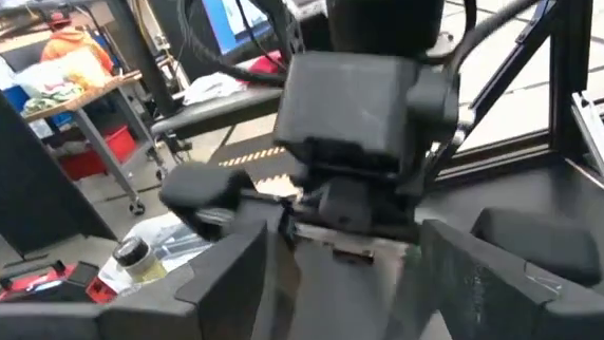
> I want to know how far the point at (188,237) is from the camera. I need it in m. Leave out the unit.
0.645
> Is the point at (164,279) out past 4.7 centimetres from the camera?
Yep
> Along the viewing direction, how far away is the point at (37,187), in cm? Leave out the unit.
244.4
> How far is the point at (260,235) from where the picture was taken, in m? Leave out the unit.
0.093
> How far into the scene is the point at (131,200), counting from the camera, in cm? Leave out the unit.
289.5
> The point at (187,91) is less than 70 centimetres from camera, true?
Nope
